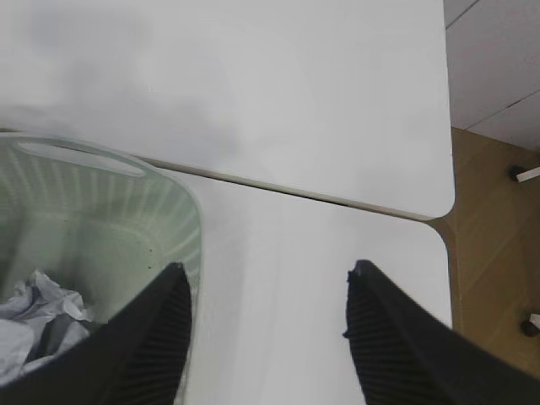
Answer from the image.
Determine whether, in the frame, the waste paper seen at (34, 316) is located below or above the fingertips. below
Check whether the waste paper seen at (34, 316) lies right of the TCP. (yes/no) no
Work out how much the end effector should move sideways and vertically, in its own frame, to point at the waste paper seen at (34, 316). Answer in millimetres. left 133, then down 94
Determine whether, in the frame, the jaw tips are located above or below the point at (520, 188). below
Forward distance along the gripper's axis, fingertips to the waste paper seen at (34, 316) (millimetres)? 92
